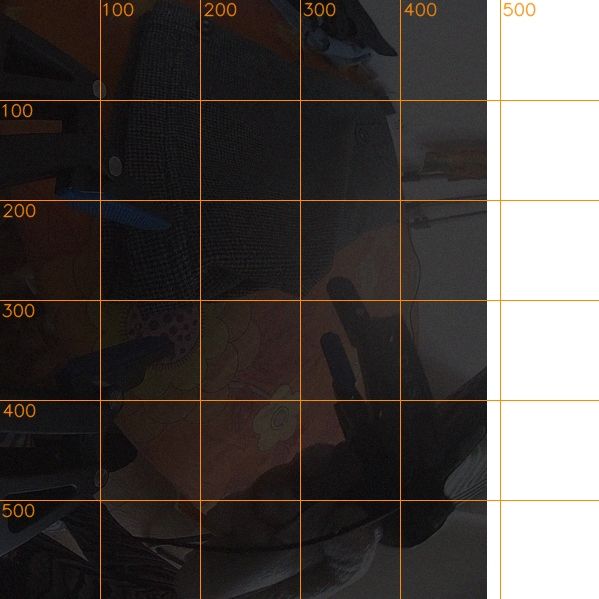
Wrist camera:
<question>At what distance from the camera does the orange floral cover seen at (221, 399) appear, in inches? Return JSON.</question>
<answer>{"value_in": 8.3}</answer>
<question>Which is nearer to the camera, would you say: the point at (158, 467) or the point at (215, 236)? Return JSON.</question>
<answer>{"value": "point at (215, 236)"}</answer>
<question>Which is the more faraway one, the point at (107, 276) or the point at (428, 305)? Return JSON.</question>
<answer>{"value": "point at (428, 305)"}</answer>
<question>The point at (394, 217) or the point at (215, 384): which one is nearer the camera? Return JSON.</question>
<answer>{"value": "point at (215, 384)"}</answer>
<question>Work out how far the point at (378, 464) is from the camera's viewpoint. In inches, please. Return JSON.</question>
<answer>{"value_in": 4.5}</answer>
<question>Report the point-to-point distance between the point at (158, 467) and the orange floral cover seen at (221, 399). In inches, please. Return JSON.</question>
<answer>{"value_in": 3.1}</answer>
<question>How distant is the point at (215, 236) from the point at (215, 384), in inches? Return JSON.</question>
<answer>{"value_in": 4.6}</answer>
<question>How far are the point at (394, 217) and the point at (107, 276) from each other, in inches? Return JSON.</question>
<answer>{"value_in": 13.7}</answer>
